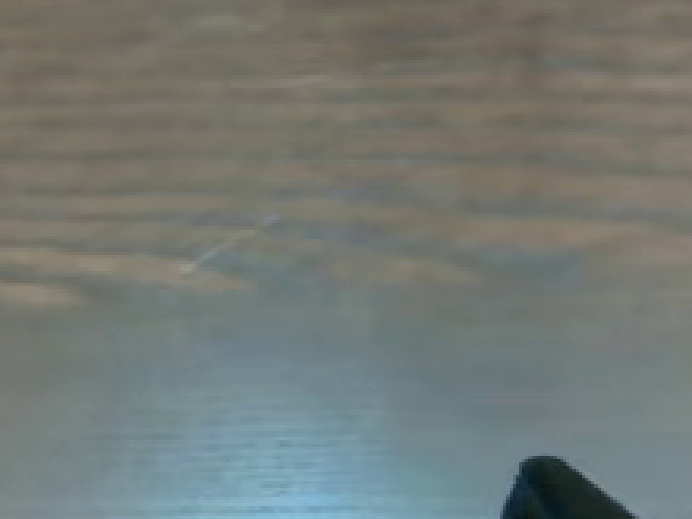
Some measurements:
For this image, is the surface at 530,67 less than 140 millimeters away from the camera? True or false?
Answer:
False.
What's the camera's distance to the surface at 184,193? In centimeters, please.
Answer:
About 34.8 centimeters.
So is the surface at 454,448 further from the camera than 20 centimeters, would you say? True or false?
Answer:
True.
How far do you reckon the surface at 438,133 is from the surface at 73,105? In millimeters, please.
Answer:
About 126 millimeters.
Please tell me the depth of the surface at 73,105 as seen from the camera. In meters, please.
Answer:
About 0.346 meters.
